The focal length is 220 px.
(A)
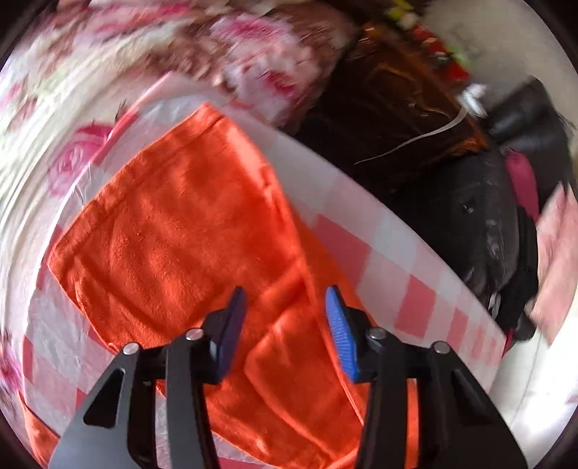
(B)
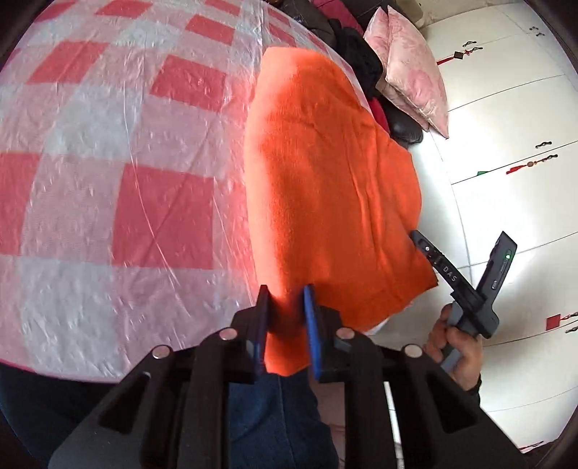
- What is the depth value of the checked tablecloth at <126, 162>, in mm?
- The checked tablecloth at <126, 162> is at a depth of 96 mm.
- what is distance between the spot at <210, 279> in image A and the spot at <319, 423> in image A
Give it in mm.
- Measured in 3D, the distance from the spot at <210, 279> in image A to the spot at <319, 423> in image A is 141 mm.
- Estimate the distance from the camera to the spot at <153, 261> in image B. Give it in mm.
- Judging by eye, the spot at <153, 261> in image B is 99 mm from the camera.
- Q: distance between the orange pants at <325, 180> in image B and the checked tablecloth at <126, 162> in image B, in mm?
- Going straight from the orange pants at <325, 180> in image B to the checked tablecloth at <126, 162> in image B covers 129 mm.
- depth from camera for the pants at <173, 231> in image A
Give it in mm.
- The pants at <173, 231> in image A lies at roughly 117 mm from the camera.
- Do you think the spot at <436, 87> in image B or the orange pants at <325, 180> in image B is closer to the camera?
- Comparing how far the spot at <436, 87> in image B and the orange pants at <325, 180> in image B are from the camera, the nearer is the orange pants at <325, 180> in image B.
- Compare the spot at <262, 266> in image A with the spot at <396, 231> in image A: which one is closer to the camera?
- Between the spot at <262, 266> in image A and the spot at <396, 231> in image A, the lens is nearest to the spot at <262, 266> in image A.
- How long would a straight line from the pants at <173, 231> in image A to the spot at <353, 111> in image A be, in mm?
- The spot at <353, 111> in image A lies at a distance from the pants at <173, 231> in image A of about 780 mm.
